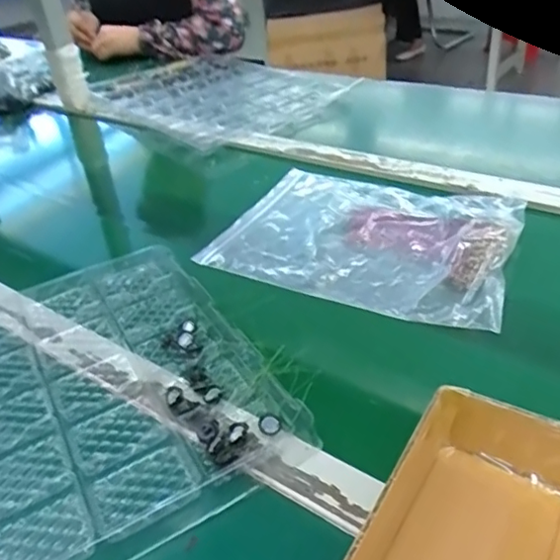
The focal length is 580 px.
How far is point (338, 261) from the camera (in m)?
0.609
